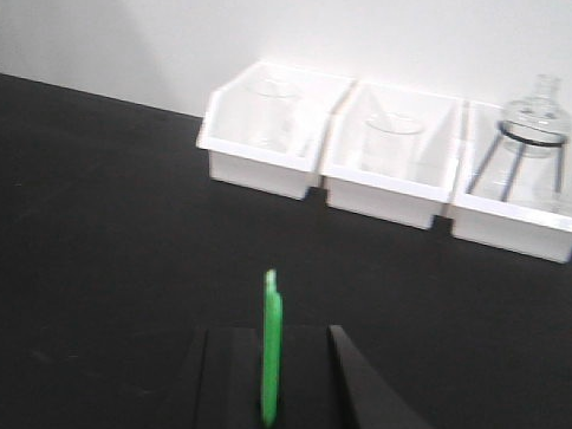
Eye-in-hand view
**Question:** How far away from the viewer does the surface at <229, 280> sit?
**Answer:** It's roughly 59.3 cm from the lens.

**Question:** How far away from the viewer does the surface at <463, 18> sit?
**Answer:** It's roughly 80.6 cm from the lens.

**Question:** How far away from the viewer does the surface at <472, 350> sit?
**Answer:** It's roughly 54.6 cm from the lens.

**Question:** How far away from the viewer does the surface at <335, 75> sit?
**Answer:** It's roughly 89.2 cm from the lens.

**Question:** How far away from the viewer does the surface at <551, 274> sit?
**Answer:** It's roughly 67.4 cm from the lens.

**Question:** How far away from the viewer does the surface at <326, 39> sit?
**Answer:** It's roughly 87.0 cm from the lens.

